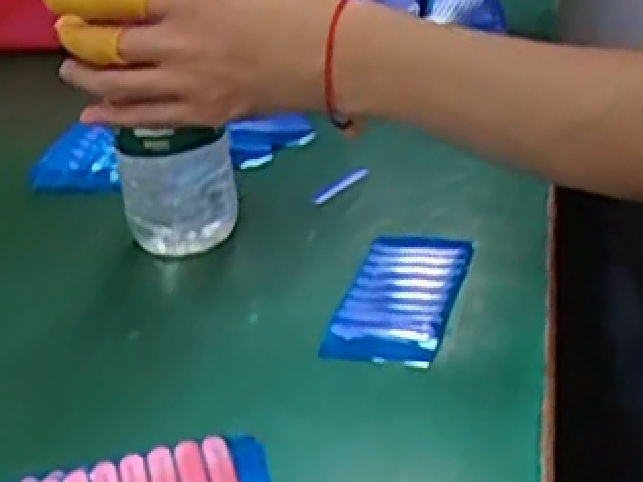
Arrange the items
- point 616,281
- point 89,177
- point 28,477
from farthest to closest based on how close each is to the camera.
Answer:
point 616,281 → point 89,177 → point 28,477

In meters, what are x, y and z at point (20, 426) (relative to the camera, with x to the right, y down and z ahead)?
(-0.140, 0.087, 0.529)

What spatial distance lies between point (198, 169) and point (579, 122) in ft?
0.74

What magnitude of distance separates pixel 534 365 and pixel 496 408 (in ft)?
0.11

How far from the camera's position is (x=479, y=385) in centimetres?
55.8

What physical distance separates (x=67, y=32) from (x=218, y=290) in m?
0.16

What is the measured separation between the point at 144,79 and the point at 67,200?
0.18 meters

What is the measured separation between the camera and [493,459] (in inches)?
19.43

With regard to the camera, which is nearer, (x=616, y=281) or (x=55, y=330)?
(x=55, y=330)

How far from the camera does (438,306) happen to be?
1.898ft

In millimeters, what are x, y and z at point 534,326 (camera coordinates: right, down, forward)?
(108, 43, 567)

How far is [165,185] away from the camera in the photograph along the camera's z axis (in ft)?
2.13

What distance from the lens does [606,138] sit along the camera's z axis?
0.54 meters

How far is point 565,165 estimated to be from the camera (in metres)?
0.57

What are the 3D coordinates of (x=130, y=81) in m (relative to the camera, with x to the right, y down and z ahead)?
(-0.099, -0.083, 0.587)

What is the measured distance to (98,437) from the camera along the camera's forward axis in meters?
0.52

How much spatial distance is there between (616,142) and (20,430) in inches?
12.34

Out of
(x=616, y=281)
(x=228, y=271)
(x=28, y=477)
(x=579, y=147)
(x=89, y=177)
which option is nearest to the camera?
(x=28, y=477)

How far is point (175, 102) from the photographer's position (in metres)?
0.58

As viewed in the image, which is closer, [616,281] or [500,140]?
[500,140]

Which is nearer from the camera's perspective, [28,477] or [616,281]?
[28,477]

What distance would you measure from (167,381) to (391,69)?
196 millimetres

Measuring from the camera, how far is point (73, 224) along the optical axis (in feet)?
2.33
